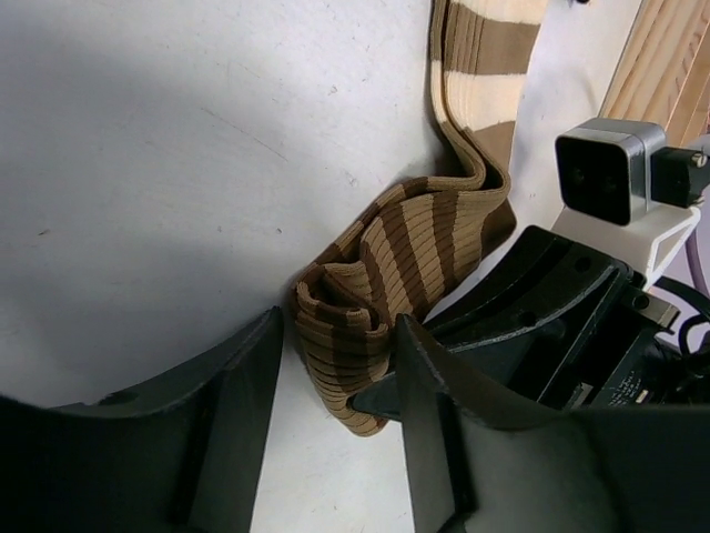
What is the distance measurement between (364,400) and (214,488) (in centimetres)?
9.9

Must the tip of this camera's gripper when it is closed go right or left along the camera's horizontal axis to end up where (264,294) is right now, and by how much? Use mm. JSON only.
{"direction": "left", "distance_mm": 24}

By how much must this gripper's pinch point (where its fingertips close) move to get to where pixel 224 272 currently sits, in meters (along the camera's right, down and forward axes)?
(-0.033, -0.017, -0.019)

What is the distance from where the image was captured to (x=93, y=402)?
0.372 feet

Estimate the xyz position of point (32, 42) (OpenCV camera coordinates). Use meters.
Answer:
(-0.060, -0.043, 0.081)

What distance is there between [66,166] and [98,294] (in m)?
0.031

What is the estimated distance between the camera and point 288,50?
122 mm

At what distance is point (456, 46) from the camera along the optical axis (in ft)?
0.553

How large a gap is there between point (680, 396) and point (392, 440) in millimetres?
152

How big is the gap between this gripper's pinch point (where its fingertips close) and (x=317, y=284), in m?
0.015

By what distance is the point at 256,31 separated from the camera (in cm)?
11.3

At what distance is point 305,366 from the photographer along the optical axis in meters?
0.175

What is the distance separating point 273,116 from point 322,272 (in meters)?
0.056

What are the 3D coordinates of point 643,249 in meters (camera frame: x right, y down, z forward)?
(0.131, -0.009, 0.194)

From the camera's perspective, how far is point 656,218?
0.200 metres

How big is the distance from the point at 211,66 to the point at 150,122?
0.83 inches

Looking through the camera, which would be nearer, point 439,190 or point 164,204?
point 164,204

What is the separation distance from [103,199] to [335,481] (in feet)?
0.606

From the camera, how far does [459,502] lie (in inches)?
2.51

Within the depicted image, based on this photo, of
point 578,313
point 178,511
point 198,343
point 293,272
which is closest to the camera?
point 178,511

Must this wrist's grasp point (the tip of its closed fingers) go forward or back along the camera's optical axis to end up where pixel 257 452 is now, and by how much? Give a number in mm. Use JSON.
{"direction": "back", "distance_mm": 33}

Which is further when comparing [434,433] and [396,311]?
[396,311]

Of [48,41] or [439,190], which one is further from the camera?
[439,190]

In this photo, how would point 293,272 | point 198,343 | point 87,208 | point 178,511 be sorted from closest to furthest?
point 178,511, point 87,208, point 198,343, point 293,272

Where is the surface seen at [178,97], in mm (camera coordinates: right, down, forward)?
(-42, -41, 104)

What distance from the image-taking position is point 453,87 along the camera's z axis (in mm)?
178

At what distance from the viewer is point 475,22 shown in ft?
0.566
